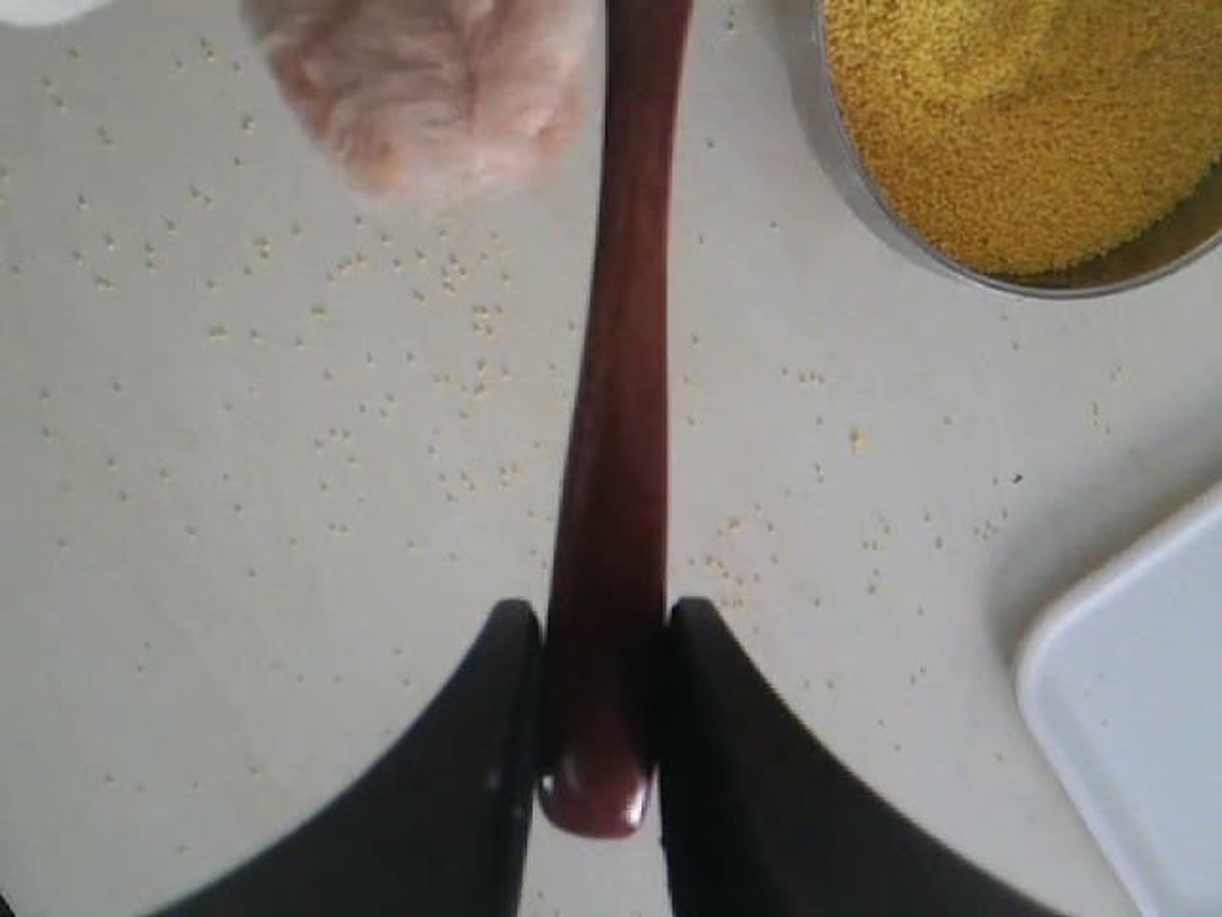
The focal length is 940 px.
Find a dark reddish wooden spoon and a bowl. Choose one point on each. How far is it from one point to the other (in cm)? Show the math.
Dark reddish wooden spoon: pixel (608, 581), depth ≈ 10.6 cm
Bowl: pixel (1186, 234), depth ≈ 24.4 cm
Gap in the image plane ≈ 16.2 cm
Depth gap = 24.4 - 10.6 = 13.8 cm
Distance = √(gap in the image plane² + depth gap²) = √(16.2² + 13.8²) = 21.3 cm
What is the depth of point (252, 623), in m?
0.29
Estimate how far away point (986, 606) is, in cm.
32.7
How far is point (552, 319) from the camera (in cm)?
28.1
